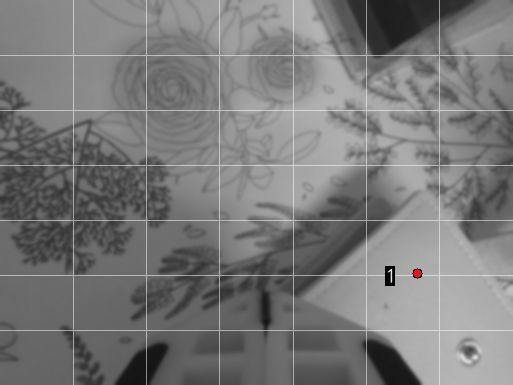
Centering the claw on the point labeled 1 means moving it 5.0 centimetres right and 0.3 centimetres up.
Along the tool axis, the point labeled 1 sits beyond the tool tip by 1.1 centimetres.
